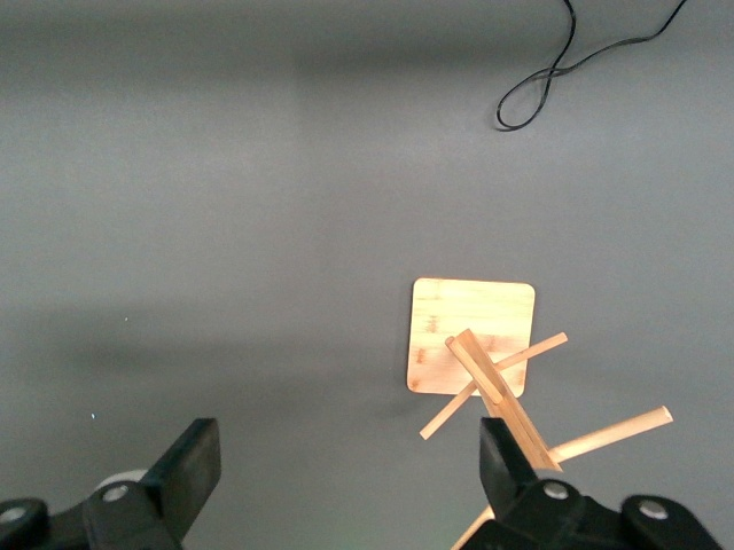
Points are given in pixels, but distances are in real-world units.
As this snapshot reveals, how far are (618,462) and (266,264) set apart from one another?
22.45 inches

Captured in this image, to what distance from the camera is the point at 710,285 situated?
58.3 cm

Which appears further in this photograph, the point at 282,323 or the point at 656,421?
the point at 282,323

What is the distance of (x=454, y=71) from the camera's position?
0.553m

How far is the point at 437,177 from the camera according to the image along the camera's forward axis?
0.574 meters

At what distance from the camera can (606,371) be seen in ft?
1.992

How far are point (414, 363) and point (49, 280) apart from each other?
523 millimetres

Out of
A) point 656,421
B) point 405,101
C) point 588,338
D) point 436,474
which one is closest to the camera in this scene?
point 656,421

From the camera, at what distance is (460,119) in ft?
1.843

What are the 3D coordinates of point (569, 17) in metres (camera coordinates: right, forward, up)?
(0.243, 0.537, 0.317)

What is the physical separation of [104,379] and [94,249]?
0.623ft

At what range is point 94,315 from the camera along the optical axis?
623mm

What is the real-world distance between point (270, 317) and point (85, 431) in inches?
13.16

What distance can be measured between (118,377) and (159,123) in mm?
363

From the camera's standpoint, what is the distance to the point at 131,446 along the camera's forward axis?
0.652 metres

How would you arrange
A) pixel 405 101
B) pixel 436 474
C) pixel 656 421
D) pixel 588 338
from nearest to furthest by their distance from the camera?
pixel 656 421 < pixel 405 101 < pixel 588 338 < pixel 436 474

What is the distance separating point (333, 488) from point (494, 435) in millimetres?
588

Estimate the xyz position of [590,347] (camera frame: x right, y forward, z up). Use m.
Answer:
(0.300, 0.603, -0.097)

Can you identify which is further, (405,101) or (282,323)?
(282,323)

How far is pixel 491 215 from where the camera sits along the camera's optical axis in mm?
579

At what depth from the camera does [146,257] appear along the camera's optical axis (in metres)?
0.607

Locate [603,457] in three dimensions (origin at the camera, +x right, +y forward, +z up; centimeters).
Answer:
(33.3, 62.7, -25.8)

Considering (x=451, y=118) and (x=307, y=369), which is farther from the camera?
(x=307, y=369)
